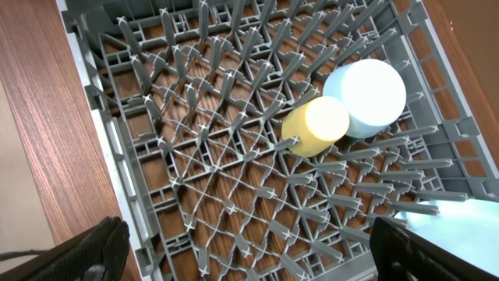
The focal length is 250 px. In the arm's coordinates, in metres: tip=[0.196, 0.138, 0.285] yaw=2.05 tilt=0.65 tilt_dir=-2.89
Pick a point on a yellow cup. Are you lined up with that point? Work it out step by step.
Yellow cup: pixel (316, 124)
Going straight down, the gripper lands at: (216, 198)
Offset right in the picture ≈ 0.113 m
Offset up in the picture ≈ 0.092 m
Picture right, in the arm's axes = (cos(yaw), sin(yaw)) = (cos(2.05), sin(2.05)) = (-0.461, 0.887)
Picture up, in the arm's axes = (-sin(yaw), cos(yaw)) = (-0.887, -0.461)
Move = offset right * picture right + offset up * picture up = 0.113 * (-0.461, 0.887) + 0.092 * (-0.887, -0.461) = (-0.134, 0.058) m
Target = tip + move = (0.196, 0.138) + (-0.134, 0.058) = (0.062, 0.196) m
Distance to move = sqrt((-0.134)^2 + 0.058^2) = 0.146 m
Lined up (within 0.02 m)? 0.146 >= 0.02, so no
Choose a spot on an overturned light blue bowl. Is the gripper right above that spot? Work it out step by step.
Overturned light blue bowl: pixel (370, 95)
Going straight down, the gripper lands at: (216, 198)
Offset right in the picture ≈ 0.201 m
Offset up in the picture ≈ 0.142 m
Picture right, in the arm's axes = (cos(yaw), sin(yaw)) = (cos(2.05), sin(2.05)) = (-0.461, 0.887)
Picture up, in the arm's axes = (-sin(yaw), cos(yaw)) = (-0.887, -0.461)
Move = offset right * picture right + offset up * picture up = 0.201 * (-0.461, 0.887) + 0.142 * (-0.887, -0.461) = (-0.219, 0.113) m
Target = tip + move = (0.196, 0.138) + (-0.219, 0.113) = (-0.023, 0.251) m
Distance to move = sqrt((-0.219)^2 + 0.113^2) = 0.246 m
Lined up (within 0.02 m)? 0.246 >= 0.02, so no
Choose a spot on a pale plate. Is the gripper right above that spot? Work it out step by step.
Pale plate: pixel (464, 222)
Going straight down, the gripper lands at: (216, 198)
Offset right in the picture ≈ 0.350 m
Offset up in the picture ≈ -0.030 m
Picture right, in the arm's axes = (cos(yaw), sin(yaw)) = (cos(2.05), sin(2.05)) = (-0.461, 0.887)
Picture up, in the arm's axes = (-sin(yaw), cos(yaw)) = (-0.887, -0.461)
Move = offset right * picture right + offset up * picture up = 0.350 * (-0.461, 0.887) + (-0.030) * (-0.887, -0.461) = (-0.135, 0.324) m
Target = tip + move = (0.196, 0.138) + (-0.135, 0.324) = (0.061, 0.462) m
Distance to move = sqrt((-0.135)^2 + 0.324^2) = 0.351 m
Lined up (within 0.02 m)? 0.351 >= 0.02, so no
